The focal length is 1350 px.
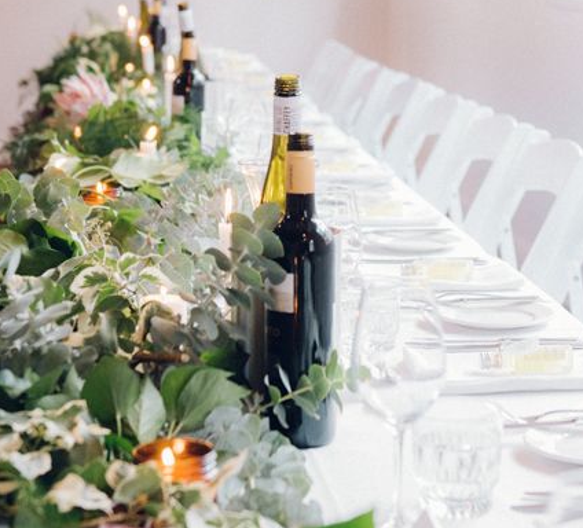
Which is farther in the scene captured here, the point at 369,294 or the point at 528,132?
the point at 528,132

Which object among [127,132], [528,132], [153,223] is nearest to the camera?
[153,223]

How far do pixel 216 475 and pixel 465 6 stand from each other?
592 cm

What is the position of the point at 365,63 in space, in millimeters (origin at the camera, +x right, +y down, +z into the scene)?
(322, -875, 5928)

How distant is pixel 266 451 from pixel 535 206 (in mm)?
4587

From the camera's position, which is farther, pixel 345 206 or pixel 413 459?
pixel 345 206

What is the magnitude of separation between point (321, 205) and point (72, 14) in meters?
6.78

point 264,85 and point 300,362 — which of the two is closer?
point 300,362

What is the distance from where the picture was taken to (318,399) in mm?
1449

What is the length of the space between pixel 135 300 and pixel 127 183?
28.3 inches

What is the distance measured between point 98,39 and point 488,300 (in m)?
3.18

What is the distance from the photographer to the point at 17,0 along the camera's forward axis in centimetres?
858

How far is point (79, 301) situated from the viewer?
1572 mm

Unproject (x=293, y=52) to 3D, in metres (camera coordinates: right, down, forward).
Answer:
(0.01, -1.37, 8.79)

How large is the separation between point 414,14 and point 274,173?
6.08m

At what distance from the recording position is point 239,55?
6646mm

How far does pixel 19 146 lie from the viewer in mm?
3222

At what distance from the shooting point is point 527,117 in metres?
5.83

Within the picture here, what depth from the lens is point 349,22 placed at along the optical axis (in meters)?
8.76

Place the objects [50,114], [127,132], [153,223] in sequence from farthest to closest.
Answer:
[50,114] > [127,132] > [153,223]

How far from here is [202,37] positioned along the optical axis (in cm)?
884

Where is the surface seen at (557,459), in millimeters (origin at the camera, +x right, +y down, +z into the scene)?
(310, 228, 1557)

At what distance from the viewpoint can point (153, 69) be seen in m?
4.49
